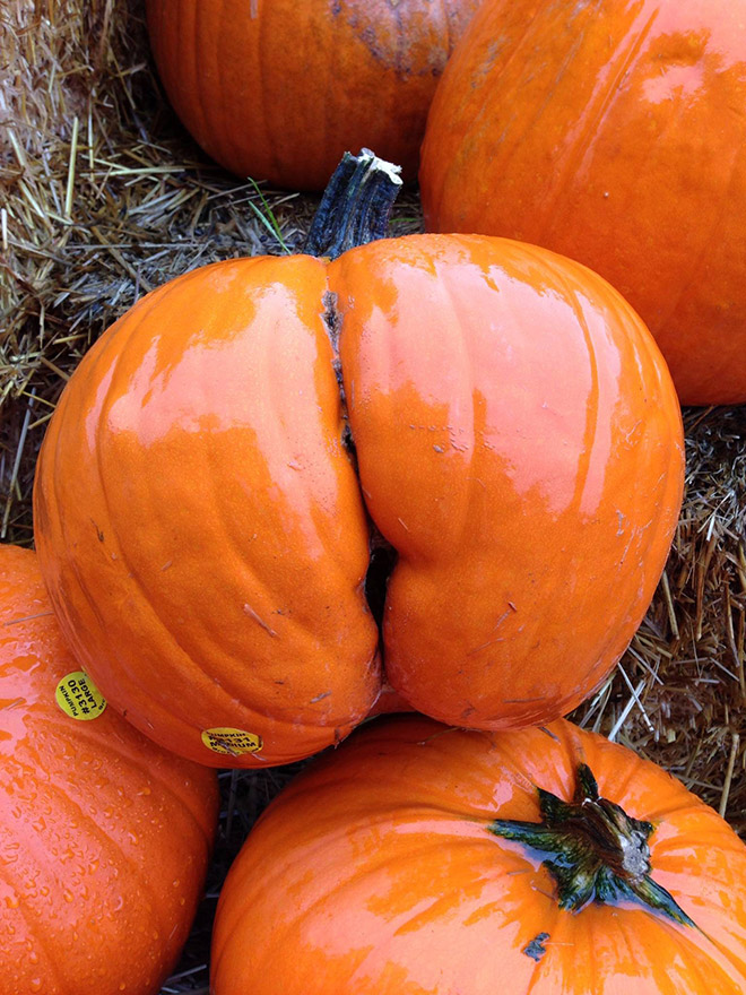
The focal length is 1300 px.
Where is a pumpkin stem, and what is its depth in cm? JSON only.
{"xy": [591, 849], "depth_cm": 69.9}
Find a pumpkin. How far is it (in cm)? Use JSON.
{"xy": [338, 449], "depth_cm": 63.9}
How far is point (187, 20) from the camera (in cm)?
102.5
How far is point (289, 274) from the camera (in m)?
0.68
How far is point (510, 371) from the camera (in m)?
0.64
